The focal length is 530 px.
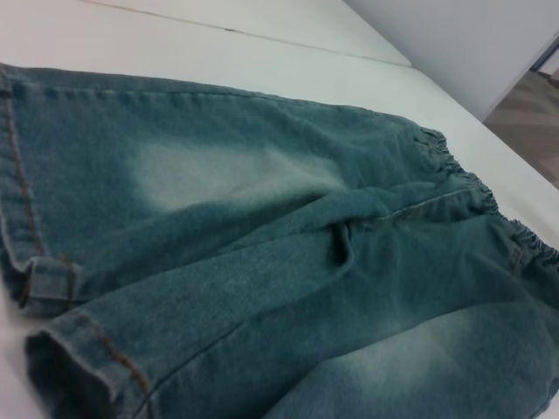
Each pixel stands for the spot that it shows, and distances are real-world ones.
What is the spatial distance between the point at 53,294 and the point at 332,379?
5.43 inches

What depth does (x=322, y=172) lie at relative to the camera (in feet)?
1.374

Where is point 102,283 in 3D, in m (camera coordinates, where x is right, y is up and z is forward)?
(-0.078, -0.032, 0.243)

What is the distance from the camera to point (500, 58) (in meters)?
0.924

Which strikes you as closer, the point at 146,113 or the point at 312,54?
the point at 146,113

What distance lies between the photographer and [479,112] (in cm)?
96.0

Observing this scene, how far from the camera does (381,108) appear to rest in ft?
2.187

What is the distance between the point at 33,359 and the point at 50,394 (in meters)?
0.015

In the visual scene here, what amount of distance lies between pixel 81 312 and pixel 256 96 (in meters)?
0.303

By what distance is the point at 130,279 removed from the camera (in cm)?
25.3

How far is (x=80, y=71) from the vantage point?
14.70 inches

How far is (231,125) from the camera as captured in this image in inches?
16.70

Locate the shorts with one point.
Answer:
[263,263]

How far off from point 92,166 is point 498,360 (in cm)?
28.0

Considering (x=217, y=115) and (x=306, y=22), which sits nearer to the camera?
(x=217, y=115)

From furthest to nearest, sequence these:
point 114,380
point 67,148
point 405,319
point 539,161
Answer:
point 539,161 → point 405,319 → point 67,148 → point 114,380

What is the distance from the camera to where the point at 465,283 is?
1.384ft

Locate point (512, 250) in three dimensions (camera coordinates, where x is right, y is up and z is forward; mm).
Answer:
(222, -36, 499)
